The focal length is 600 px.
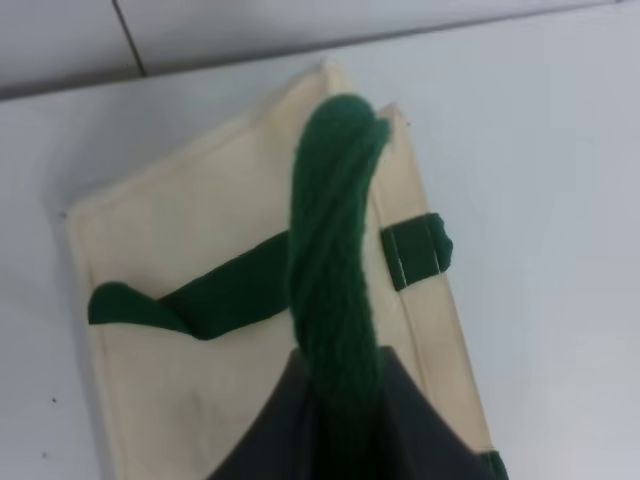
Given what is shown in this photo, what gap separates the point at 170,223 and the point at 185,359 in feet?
0.317

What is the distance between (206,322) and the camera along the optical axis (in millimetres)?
407

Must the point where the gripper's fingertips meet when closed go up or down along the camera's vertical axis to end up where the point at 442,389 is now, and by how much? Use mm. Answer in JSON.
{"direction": "down", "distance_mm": 65}

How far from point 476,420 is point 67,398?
0.915 feet

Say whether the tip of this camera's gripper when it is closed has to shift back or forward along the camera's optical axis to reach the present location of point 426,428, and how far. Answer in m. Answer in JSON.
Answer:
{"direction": "back", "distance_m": 0.034}

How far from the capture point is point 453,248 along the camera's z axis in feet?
1.376

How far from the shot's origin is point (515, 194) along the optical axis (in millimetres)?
437

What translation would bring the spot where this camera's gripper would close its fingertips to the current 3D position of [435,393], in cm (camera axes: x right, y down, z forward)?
(6.8, 6.7, 27.1)

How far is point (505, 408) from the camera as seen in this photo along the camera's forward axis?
1.323ft

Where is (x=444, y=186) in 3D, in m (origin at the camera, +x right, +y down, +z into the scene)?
(0.084, -0.041, 0.430)

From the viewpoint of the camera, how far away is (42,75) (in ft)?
1.605

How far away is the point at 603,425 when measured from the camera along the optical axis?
410 mm

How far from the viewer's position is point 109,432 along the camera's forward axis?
41.3 centimetres

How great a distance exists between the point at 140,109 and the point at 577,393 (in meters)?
0.377

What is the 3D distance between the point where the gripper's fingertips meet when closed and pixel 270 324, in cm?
28.9

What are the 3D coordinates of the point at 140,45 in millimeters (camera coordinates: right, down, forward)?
(-143, -154, 473)

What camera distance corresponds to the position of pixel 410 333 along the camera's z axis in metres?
0.401

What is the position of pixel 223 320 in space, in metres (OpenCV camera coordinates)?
(-0.068, 0.051, 0.405)

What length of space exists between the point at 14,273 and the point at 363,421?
16.32 inches

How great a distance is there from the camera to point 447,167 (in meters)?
0.434

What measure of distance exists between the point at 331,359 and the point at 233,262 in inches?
12.86

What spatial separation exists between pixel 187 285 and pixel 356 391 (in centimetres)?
33.7
